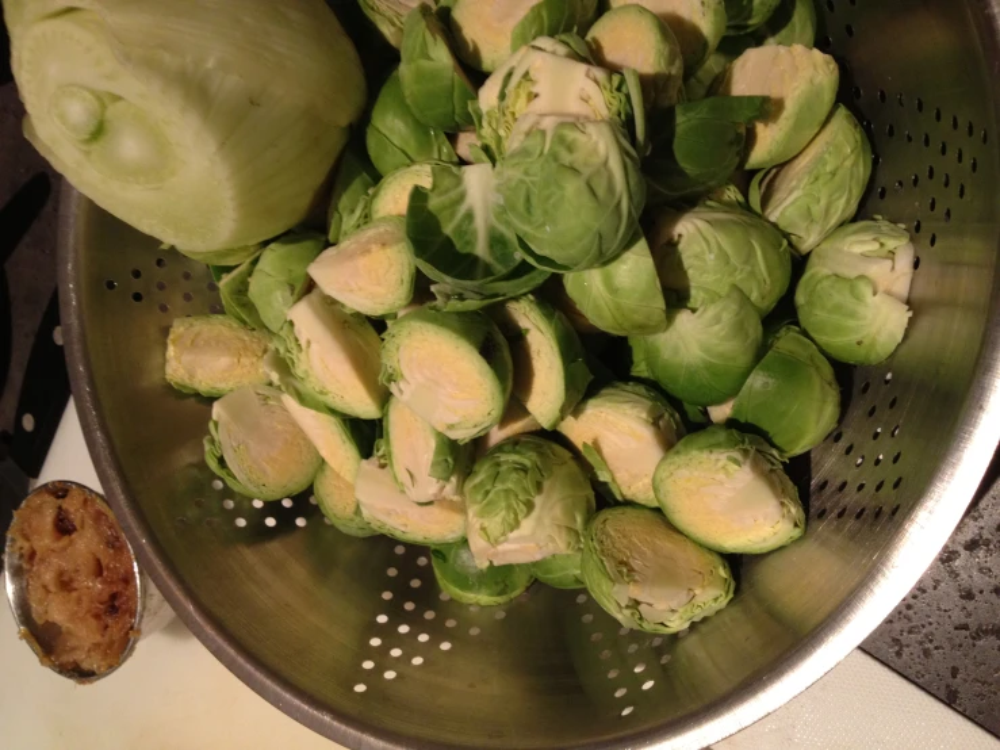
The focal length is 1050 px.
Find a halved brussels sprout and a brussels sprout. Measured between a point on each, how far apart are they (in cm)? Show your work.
Halved brussels sprout: pixel (651, 571), depth ~ 26.8 cm
Brussels sprout: pixel (728, 493), depth ~ 25.9 cm
Difference across the image ~ 2.8 cm
Depth difference = 26.8 - 25.9 = 0.9 cm
Straight-line distance = sqrt(difference across the image**2 + depth difference**2) = sqrt(2.8**2 + 0.9**2) = 2.9 cm
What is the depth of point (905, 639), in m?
0.316
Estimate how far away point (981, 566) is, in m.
0.309
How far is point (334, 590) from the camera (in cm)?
30.0
